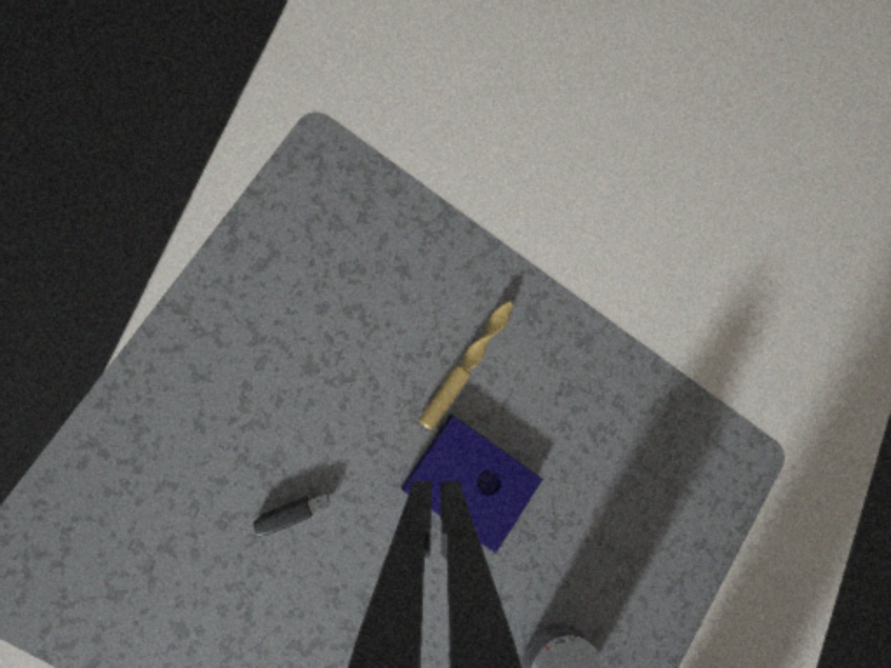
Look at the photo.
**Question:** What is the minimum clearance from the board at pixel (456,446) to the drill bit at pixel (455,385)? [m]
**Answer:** 0.005 m.

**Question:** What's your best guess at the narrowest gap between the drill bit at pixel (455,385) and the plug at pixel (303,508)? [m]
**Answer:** 0.071 m.

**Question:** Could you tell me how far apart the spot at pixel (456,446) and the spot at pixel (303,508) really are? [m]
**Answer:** 0.099 m.

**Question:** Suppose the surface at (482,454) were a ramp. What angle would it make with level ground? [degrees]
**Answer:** 0 deg.

